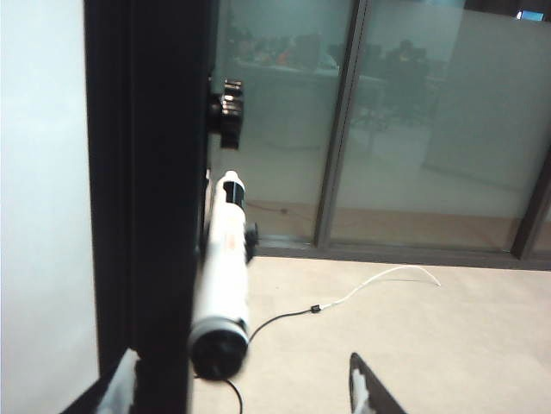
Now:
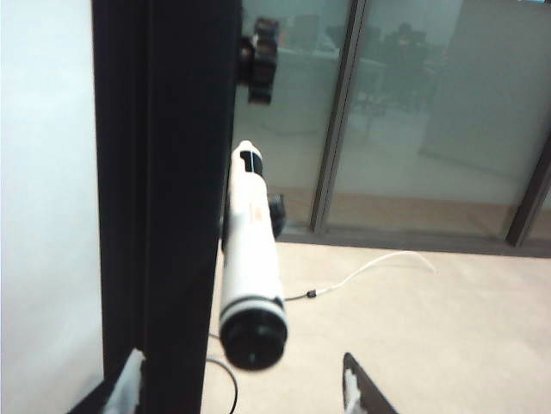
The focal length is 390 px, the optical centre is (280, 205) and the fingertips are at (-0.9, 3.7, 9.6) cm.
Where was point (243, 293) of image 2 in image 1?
[210, 314]
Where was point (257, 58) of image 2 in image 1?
[225, 113]
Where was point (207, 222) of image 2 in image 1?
[185, 251]
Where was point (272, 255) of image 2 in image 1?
[242, 279]
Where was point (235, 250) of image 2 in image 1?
[207, 276]
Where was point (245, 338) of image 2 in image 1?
[212, 354]
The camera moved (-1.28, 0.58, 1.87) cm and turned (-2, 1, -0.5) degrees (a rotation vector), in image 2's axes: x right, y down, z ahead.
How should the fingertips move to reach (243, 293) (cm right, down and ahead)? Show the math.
In image 1: (210, 314)
Lens distortion: small
Corrected for the turn = (210, 314) rotated by (2, -1, 0.5) degrees = (203, 299)
Parallax in x = 203 - 243 = -40 px
Pixels from centre = 203 - 280 = -77 px
Depth = (focal length * move right - pixels from centre * move ahead) / parallax = (390 * (-1.28) - (-77) * 1.87) / (-40) = (-499.2 - (-143.99)) / (-40) = -355.21 / (-40) = 8.9 cm
Right of the camera = (x - centre x) * depth / focal length = (243 - 280) * 8.9 / 390 = -0.8 cm
Down from the camera = (y - centre y) * depth / focal length = (293 - 205) * 8.9 / 390 = 2.0 cm
From the fingertips = (right, down, depth) - fingertips = (-0.8, 2.0, 8.9) - (-0.9, 3.7, 9.6) = (0.1, -1.7, -0.7) cm
If I closed now, would that point be between the fingertips? no
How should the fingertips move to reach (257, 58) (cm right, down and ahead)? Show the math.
In image 1: (225, 113)
Lens distortion: small
Corrected for the turn = (225, 113) rotated by (2, -1, 0.5) degrees = (218, 98)
Parallax in y = 98 - 58 = 40 px
Pixels from centre = 98 - 205 = -107 px
Depth = (focal length * move down - pixels from centre * move ahead) / parallax = (390 * 0.58 - (-107) * 1.87) / 40 = (226.2 - (-200.09)) / 40 = 426.29 / 40 = 10.7 cm
Right of the camera = (x - centre x) * depth / focal length = (257 - 280) * 10.7 / 390 = -0.6 cm
Down from the camera = (y - centre y) * depth / focal length = (58 - 205) * 10.7 / 390 = -4.0 cm
From the fingertips = (right, down, depth) - fingertips = (-0.6, -4.0, 10.7) - (-0.9, 3.7, 9.6) = (0.3, -7.7, 1.1) cm
If I closed now, would that point be between the fingertips? no
